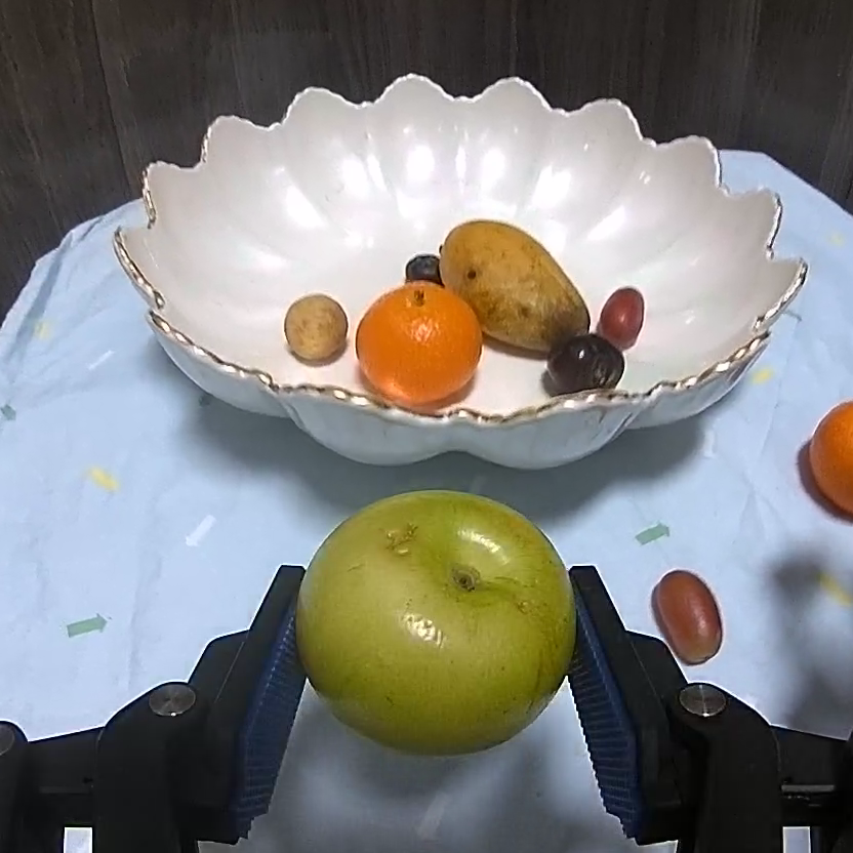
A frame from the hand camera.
Q: With two side-by-side cameras at this spot, which would have the smaller pixel offset between views: the green apple or the orange near <417, 336>?
a: the orange
b: the green apple
A: a
Q: If a robot cleared objects in order of distance from the camera, farthest first, would the orange near <417, 336> be cleared before the green apple?
a: no
b: yes
A: b
Q: Which of the green apple or the orange near <417, 336> survives longer if the picture is cropped downward from its top?
a: the orange
b: the green apple
A: b
Q: Taking image rows numbered from the top, is the row of the green apple minus the row of the orange near <417, 336> negative or positive?
a: positive
b: negative
A: a
